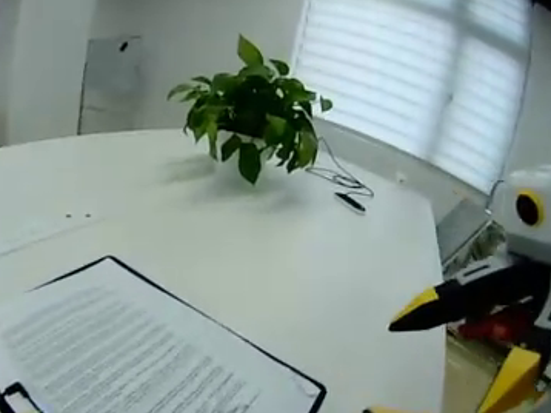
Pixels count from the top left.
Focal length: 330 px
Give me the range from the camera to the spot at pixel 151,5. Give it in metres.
2.663

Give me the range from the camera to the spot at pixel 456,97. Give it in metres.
1.990

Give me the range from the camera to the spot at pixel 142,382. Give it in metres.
0.224

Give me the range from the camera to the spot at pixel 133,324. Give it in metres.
0.283

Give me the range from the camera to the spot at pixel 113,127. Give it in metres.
3.103

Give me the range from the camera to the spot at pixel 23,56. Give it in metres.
1.781

